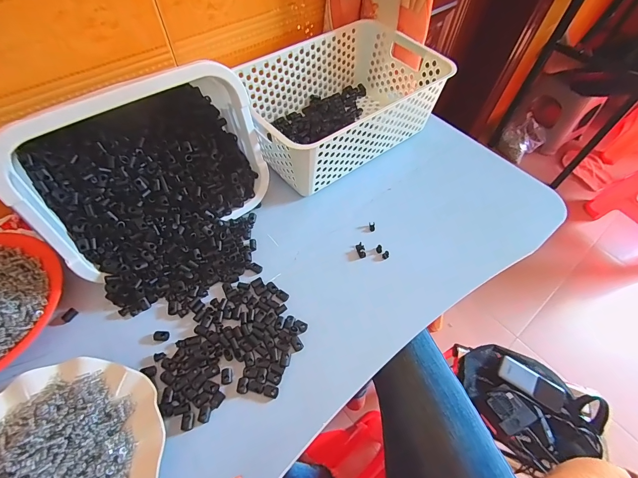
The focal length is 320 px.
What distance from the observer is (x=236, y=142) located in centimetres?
43.1

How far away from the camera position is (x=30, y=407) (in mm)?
296

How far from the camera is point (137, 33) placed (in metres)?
0.397

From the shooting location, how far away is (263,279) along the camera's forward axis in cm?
40.5

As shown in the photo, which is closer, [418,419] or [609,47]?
[418,419]

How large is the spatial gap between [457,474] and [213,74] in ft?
1.776

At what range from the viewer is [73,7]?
0.347 meters

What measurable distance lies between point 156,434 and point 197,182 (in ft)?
0.905

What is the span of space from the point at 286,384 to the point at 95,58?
17.51 inches

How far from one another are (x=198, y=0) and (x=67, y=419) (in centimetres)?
49.4

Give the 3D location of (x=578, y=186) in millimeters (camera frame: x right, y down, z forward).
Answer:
(1111, -223, 1372)

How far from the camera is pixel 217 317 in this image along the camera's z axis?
0.374m

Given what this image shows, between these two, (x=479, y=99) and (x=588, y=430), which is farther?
(x=479, y=99)

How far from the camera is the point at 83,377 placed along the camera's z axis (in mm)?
312

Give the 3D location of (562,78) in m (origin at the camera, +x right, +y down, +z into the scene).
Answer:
(1.010, -0.667, 1.331)

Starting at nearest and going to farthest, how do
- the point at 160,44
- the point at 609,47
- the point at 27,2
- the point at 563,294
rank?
the point at 27,2 → the point at 160,44 → the point at 609,47 → the point at 563,294

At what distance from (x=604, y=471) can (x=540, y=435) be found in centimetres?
43.5

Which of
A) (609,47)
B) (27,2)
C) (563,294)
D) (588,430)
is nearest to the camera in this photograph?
(27,2)

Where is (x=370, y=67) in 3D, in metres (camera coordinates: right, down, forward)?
(0.096, -0.319, 0.596)

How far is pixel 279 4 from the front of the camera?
49.3 cm

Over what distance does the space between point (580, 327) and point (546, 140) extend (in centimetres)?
88.2

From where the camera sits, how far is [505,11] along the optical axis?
1099 millimetres

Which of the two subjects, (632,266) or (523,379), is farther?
(632,266)
